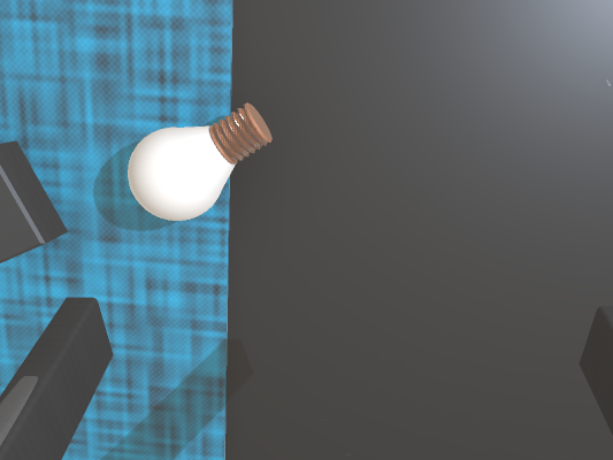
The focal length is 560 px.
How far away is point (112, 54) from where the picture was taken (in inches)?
8.75

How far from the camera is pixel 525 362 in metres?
0.242

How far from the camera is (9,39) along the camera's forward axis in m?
0.225

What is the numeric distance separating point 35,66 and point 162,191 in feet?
0.268

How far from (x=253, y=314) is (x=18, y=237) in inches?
3.89

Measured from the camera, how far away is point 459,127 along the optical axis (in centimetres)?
21.9

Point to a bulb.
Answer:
(192, 163)

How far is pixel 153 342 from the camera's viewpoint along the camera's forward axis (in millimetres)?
254

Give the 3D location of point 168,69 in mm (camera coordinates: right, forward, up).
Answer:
(-54, 222, 63)

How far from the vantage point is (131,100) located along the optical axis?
226 mm

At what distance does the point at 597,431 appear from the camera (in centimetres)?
24.8

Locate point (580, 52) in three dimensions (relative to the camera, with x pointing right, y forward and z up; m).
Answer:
(0.103, 0.207, 0.067)

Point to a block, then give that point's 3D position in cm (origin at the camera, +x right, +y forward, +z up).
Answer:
(4, 200), at (-11.7, 22.1, 1.1)

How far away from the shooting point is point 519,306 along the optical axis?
0.236 metres
